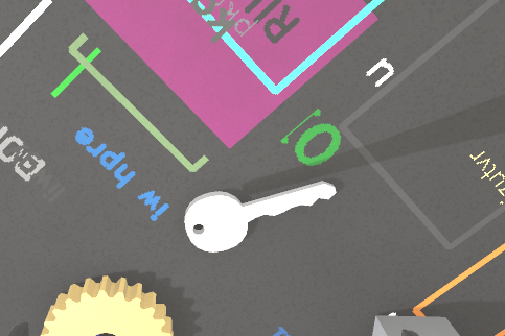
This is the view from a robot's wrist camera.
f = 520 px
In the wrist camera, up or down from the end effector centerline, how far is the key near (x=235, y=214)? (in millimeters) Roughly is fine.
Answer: 11 mm up
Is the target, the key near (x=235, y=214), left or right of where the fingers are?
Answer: right
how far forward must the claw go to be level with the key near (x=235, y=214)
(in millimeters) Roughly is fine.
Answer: ~50 mm
